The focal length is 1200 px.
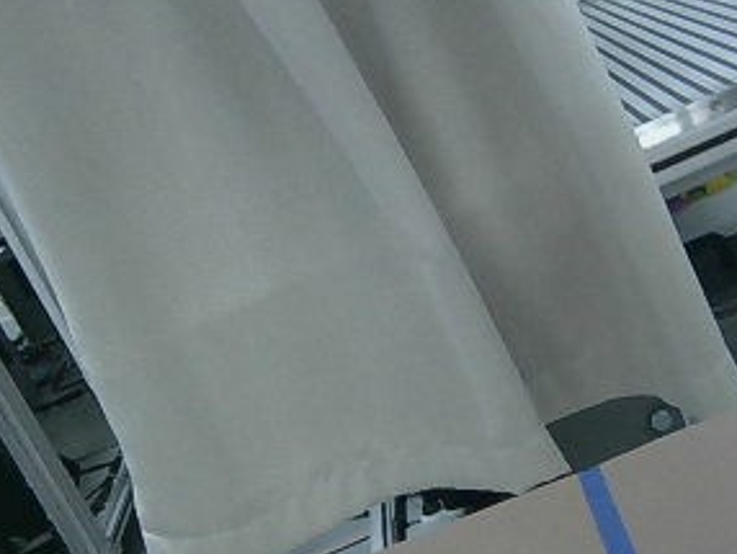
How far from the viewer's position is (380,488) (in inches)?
44.95

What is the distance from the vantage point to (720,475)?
470 mm

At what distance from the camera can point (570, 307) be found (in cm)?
110.3

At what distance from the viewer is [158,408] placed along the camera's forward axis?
3.600 feet

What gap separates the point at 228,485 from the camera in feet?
3.69

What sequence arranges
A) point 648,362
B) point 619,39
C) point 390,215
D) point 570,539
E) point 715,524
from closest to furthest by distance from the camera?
1. point 715,524
2. point 570,539
3. point 390,215
4. point 648,362
5. point 619,39

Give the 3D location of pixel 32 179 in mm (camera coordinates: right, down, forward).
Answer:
(-288, -84, 1037)

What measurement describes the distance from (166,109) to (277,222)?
139 millimetres

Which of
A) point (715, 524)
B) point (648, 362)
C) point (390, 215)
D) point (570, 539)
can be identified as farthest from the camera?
point (648, 362)

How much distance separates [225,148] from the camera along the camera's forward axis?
3.512ft

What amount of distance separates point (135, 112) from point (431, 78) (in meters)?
0.26

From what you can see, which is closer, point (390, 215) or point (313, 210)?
point (390, 215)

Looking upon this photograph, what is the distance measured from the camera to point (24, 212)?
1.04 metres

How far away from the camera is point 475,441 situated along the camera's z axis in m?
1.07

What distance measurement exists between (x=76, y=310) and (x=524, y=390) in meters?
0.40

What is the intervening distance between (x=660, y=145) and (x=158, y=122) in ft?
1.47

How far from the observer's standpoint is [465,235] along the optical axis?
42.38 inches

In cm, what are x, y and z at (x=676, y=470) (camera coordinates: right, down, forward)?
(12.6, 7.9, 48.5)

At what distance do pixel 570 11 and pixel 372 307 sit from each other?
31.3cm

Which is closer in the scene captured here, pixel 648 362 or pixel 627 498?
pixel 627 498

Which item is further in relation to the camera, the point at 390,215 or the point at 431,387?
the point at 431,387

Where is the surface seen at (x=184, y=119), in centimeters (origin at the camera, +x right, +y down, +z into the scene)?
(-16.2, -13.8, 106.6)

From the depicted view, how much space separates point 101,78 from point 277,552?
46.7 centimetres
